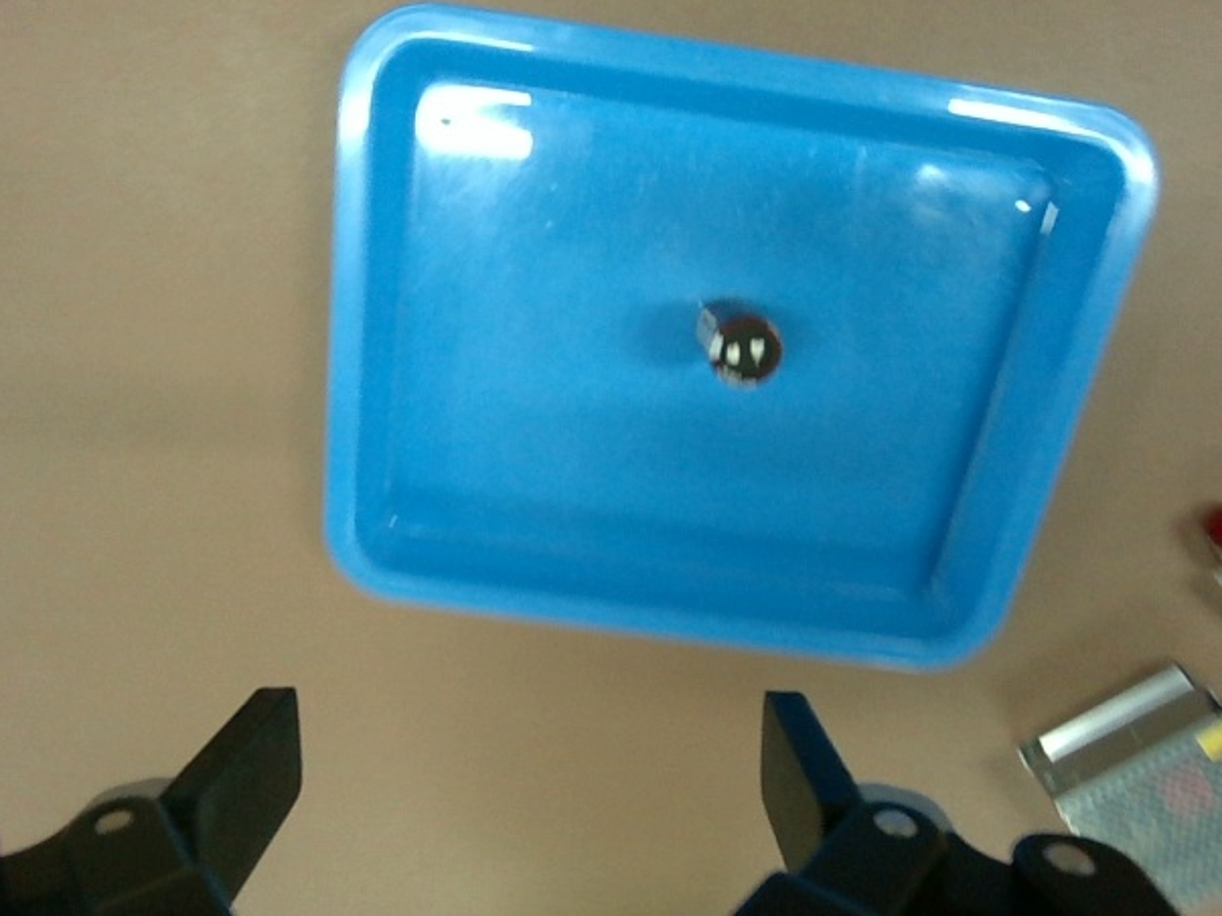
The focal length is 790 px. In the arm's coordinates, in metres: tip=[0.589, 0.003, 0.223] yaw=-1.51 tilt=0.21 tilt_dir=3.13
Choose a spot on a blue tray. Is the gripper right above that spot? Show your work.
Blue tray: at (533, 450)
Going straight down, the gripper lands at: (565, 427)
Gap right in the picture: about -0.016 m
Gap up in the picture: about -0.012 m
Picture right, in the arm's axes = (cos(yaw), sin(yaw)) = (cos(-1.51), sin(-1.51)) = (0.061, -0.998)
Picture up, in the arm's axes = (-sin(yaw), cos(yaw)) = (0.998, 0.061)
Move = gap right * picture right + gap up * picture up = -0.016 * (0.061, -0.998) + (-0.012) * (0.998, 0.061) = (-0.013, 0.015) m
Target = tip + move = (0.589, 0.003) + (-0.013, 0.015) = (0.576, 0.018) m
Length of the move = sqrt((-0.013)^2 + 0.015^2) = 0.01985 m
Lined up (within 0.02 m)? 0.01985 < 0.02, so yes
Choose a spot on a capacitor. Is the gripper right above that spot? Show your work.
Capacitor: at (744, 345)
Going straight down, the gripper lands at: (565, 427)
Gap right in the picture: about 0.075 m
Gap up in the picture: about 0.050 m
Picture right, in the arm's axes = (cos(yaw), sin(yaw)) = (cos(-1.51), sin(-1.51)) = (0.061, -0.998)
Picture up, in the arm's axes = (-sin(yaw), cos(yaw)) = (0.998, 0.061)
Move = gap right * picture right + gap up * picture up = 0.075 * (0.061, -0.998) + 0.050 * (0.998, 0.061) = (0.054, -0.072) m
Target = tip + move = (0.589, 0.003) + (0.054, -0.072) = (0.643, -0.069) m
Length of the move = sqrt(0.054^2 + (-0.072)^2) = 0.090 m
Lined up (within 0.02 m)? 0.090 >= 0.02, so no
